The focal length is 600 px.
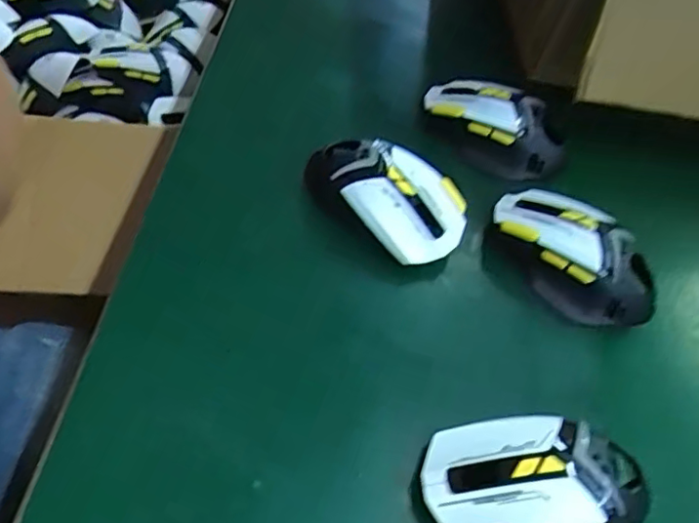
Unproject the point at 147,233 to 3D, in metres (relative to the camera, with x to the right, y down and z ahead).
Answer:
(-0.131, -0.018, 0.388)

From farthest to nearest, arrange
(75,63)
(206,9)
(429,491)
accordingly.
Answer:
(206,9)
(75,63)
(429,491)

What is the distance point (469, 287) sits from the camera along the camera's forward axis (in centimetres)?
38.9

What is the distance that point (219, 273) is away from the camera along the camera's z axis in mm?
384

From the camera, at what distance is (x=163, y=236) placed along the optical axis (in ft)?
1.28

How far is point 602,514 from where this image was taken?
0.28 m

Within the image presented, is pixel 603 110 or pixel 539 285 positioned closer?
pixel 539 285

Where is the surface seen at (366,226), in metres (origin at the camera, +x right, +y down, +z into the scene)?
(0.011, -0.022, 0.386)

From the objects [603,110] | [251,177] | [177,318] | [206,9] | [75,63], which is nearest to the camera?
[177,318]

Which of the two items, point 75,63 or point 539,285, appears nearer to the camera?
point 539,285

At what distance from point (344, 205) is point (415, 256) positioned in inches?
2.27

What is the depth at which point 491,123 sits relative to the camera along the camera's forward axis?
43.4 cm

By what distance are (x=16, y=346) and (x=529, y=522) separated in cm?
38.5

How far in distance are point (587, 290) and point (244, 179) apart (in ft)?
0.77

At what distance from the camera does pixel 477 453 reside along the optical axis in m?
0.30

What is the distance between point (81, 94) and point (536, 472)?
1.996 ft

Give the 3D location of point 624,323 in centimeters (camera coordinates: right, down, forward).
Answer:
(17.4, 3.9, 37.8)

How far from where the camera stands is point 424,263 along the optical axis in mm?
382

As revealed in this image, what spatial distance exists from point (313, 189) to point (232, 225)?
0.195 feet

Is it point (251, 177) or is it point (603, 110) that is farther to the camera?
point (603, 110)

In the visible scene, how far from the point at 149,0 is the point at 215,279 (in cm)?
57.4

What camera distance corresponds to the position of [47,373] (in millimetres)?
440

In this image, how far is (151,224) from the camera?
0.39m
